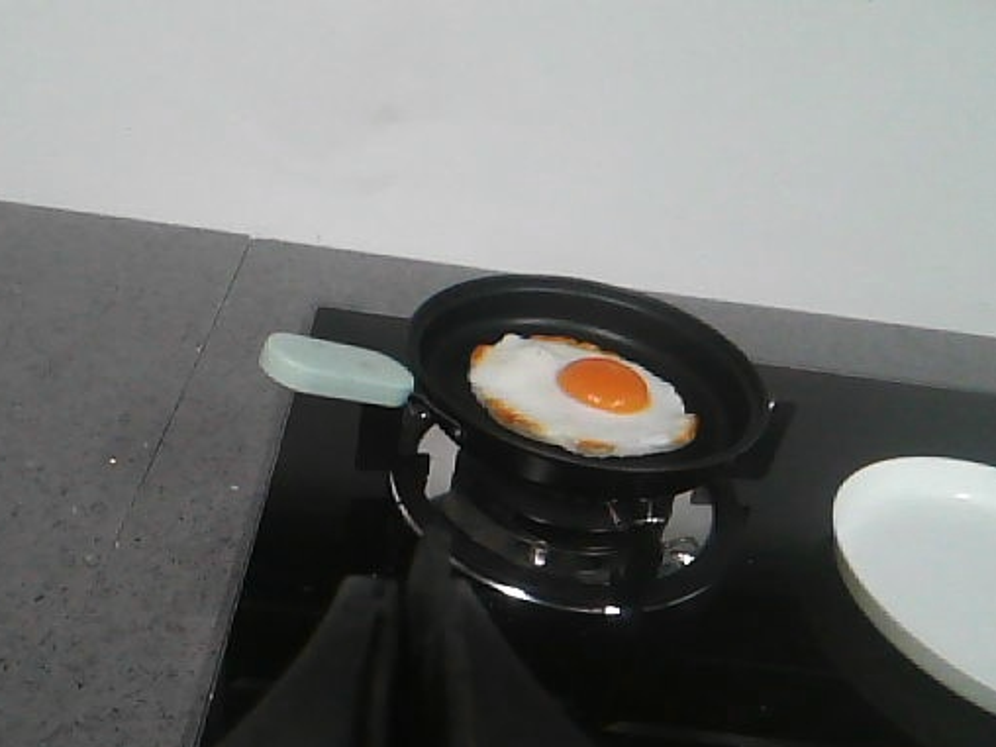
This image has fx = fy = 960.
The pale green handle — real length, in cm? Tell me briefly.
About 6.1 centimetres.
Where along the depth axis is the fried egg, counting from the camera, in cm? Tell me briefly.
The fried egg sits about 43.6 centimetres away.
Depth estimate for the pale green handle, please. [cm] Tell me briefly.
It's about 35.1 centimetres away.
